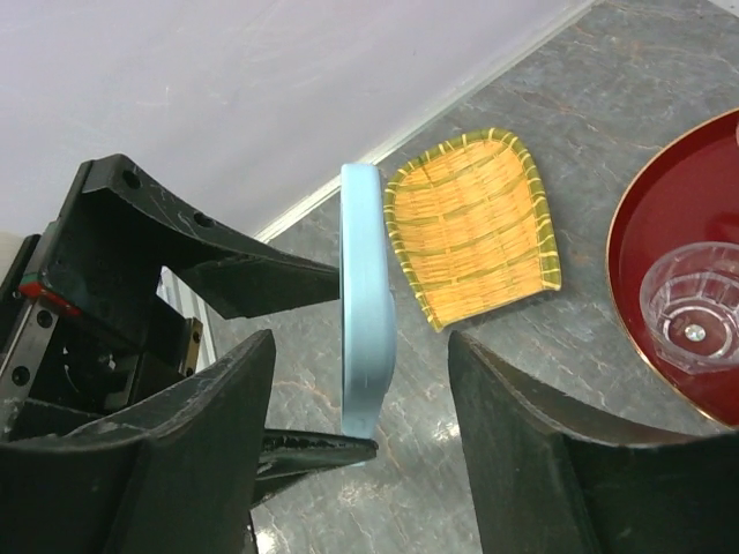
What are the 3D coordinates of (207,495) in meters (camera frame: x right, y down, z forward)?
(-0.031, 0.043, 0.088)

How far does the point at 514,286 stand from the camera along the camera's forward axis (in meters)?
0.428

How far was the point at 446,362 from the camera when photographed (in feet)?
1.501

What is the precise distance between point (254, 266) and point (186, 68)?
39.5cm

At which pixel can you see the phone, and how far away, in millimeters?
[367, 300], 119 millimeters

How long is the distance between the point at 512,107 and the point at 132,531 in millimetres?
567

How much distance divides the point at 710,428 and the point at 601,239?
0.593 feet

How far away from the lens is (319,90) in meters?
0.571

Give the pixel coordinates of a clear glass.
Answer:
(693, 313)

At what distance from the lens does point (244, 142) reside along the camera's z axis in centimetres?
59.2

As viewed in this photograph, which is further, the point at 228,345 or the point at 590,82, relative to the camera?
the point at 228,345

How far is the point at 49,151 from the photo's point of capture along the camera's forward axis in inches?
20.08

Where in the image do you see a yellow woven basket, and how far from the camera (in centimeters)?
[473,225], 49.3 centimeters

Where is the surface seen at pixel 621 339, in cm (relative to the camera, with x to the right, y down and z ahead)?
(22.2, 5.4, 39.2)

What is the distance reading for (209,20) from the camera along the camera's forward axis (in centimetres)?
46.4

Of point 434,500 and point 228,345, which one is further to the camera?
point 228,345

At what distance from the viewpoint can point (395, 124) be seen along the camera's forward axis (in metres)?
0.649

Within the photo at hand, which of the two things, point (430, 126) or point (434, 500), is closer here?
point (434, 500)

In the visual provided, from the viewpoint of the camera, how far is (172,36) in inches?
18.24

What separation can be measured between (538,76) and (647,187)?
20.2cm
